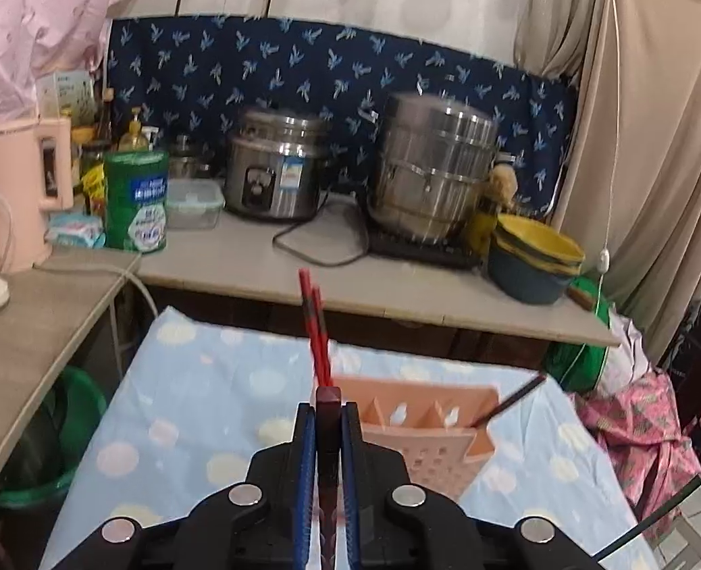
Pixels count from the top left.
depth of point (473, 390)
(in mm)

about 389mm

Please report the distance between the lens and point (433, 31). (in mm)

about 1121mm

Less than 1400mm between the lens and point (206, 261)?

yep

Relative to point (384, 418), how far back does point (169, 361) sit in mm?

about 126mm

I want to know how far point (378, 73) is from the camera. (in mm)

about 1070mm

